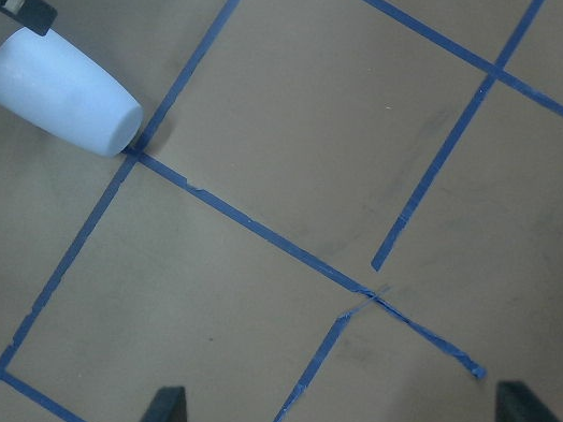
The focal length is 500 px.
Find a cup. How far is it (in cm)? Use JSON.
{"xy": [42, 78], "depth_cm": 39.5}
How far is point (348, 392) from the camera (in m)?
0.454
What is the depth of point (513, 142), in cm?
46.0
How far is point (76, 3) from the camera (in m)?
0.472
